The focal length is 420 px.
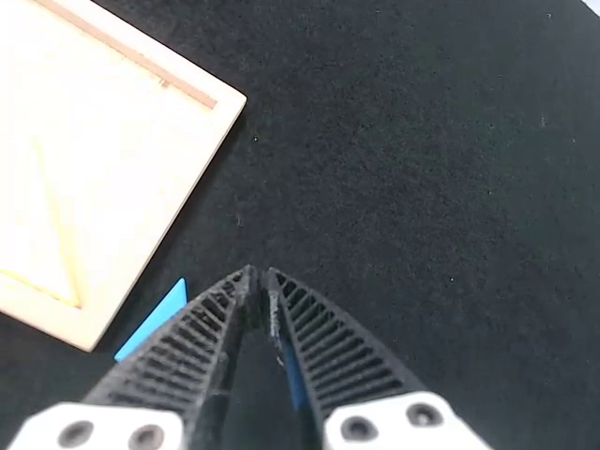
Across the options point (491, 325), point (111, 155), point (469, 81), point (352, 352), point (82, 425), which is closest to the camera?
point (82, 425)

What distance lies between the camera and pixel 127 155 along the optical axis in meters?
0.169

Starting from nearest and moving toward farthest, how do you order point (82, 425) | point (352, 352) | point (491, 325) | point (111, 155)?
1. point (82, 425)
2. point (352, 352)
3. point (111, 155)
4. point (491, 325)

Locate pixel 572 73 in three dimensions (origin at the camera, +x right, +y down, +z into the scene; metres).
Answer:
(0.195, -0.102, 0.300)

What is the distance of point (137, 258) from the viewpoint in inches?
6.13

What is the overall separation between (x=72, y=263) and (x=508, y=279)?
199 mm

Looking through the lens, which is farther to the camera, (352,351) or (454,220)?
(454,220)

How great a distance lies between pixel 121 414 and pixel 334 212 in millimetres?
133

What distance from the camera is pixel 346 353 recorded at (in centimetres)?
9.5

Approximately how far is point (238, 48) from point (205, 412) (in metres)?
0.171

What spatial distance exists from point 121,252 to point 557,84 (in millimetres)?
293

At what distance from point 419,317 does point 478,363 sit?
3.5cm

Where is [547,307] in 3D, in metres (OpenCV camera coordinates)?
(0.130, 0.046, 0.221)

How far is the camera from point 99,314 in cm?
14.6

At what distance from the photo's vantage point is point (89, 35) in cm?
18.0

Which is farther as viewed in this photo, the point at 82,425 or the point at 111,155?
the point at 111,155

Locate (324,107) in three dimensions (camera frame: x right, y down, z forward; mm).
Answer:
(15, -56, 213)

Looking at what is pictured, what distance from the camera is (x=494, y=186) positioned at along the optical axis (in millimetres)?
236

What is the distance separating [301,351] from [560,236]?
0.207m

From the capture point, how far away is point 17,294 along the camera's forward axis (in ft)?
0.460

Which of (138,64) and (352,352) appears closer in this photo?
(352,352)

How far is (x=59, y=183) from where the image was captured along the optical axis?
15.7 centimetres

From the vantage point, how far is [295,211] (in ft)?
0.617
